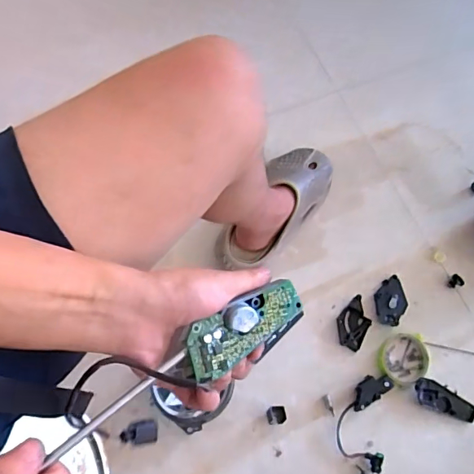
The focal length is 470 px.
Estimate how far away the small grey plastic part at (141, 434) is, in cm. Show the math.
Opposite edges: (119, 436), (157, 429)
Actual span ~ 3.5 cm
Span in the image = sqrt((157 - 119)**2 + (436 - 429)**2) = 39 px
Depth = focal length * actual span / span in the image = 470 * 3.5 / 39 = 42.2 cm
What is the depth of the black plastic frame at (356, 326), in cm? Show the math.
Opposite edges: (361, 296), (339, 342)
Actual span ~ 9.2 cm
Span in the image = sqrt((361 - 339)**2 + (342 - 296)**2) = 51 px
Depth = focal length * actual span / span in the image = 470 * 9.2 / 51 = 84.8 cm
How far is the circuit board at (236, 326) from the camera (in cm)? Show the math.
Opposite edges: (189, 360), (299, 297)
Actual span ~ 9.3 cm
Span in the image = sqrt((299 - 189)**2 + (360 - 297)**2) = 127 px
Depth = focal length * actual span / span in the image = 470 * 9.3 / 127 = 34.4 cm
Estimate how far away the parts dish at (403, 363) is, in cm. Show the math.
Opposite edges: (403, 333), (403, 386)
Actual span ~ 9.3 cm
Span in the image = 386 - 333 = 53 px
Depth = focal length * actual span / span in the image = 470 * 9.3 / 53 = 82.5 cm
